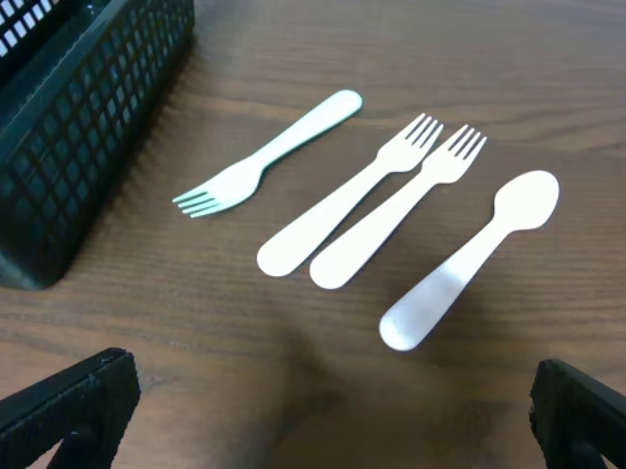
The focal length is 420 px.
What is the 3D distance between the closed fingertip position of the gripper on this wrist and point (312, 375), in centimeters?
10.9

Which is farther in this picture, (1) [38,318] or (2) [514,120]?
(2) [514,120]

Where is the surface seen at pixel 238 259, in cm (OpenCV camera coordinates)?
(-4.1, 1.4, 23.4)

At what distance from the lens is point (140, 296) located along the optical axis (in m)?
0.218

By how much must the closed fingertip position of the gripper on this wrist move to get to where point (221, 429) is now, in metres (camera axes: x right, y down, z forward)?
(-0.044, 0.050, 0.090)

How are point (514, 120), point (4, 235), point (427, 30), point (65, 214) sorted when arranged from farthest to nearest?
point (427, 30) → point (514, 120) → point (65, 214) → point (4, 235)

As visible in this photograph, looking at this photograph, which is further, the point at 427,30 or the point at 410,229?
the point at 427,30

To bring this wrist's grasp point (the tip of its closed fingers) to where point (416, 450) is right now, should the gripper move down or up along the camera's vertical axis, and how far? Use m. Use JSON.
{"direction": "down", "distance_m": 0.060}

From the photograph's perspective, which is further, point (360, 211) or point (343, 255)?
point (360, 211)

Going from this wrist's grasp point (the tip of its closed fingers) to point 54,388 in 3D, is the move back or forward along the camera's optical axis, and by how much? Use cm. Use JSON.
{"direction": "back", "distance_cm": 1.7}

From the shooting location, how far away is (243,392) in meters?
0.193

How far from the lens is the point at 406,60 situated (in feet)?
1.155

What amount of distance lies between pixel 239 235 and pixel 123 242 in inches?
2.47

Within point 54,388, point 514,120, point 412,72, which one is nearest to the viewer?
point 54,388

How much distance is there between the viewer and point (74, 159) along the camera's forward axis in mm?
206

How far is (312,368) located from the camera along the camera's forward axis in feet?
0.660

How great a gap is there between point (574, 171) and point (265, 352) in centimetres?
24.3

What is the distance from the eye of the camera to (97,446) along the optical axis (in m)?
0.084

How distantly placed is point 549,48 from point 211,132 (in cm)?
31.6

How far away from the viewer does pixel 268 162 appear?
0.891 feet

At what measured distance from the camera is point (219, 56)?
1.113 feet

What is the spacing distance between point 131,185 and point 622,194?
12.61 inches

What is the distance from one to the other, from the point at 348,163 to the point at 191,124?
0.366 ft

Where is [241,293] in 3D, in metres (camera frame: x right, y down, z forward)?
(-0.036, 0.031, 0.222)

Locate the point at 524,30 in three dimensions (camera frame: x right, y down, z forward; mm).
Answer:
(203, -195, 392)

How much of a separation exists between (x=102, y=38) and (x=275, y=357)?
0.175 metres

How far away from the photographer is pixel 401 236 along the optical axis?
9.74 inches
